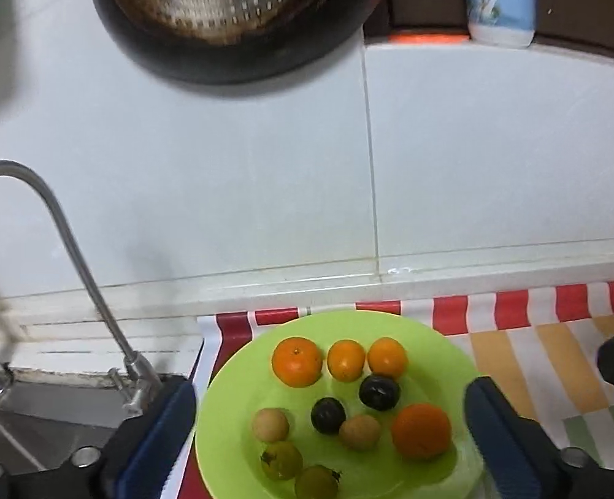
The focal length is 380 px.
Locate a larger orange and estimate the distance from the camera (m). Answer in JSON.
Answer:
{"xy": [422, 431], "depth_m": 0.208}

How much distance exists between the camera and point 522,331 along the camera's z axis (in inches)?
12.13

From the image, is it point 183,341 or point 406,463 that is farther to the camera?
point 183,341

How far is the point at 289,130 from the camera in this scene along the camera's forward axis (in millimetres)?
283

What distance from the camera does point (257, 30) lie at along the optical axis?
0.689 feet

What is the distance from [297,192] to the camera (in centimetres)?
31.1

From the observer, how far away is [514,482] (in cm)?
6.5

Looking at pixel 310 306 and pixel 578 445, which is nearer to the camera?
pixel 578 445

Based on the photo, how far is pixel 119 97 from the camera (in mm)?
268

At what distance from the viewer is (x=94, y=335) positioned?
387mm

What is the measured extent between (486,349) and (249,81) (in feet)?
0.97

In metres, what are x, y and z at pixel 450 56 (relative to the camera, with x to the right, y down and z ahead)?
(0.105, -0.148, 0.243)

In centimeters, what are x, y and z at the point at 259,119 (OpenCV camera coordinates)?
(-3.8, -10.1, 27.9)

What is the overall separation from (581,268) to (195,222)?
38.4 centimetres

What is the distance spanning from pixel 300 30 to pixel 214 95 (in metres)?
0.09

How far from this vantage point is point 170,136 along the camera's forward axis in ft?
0.94

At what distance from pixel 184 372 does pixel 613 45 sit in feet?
1.86
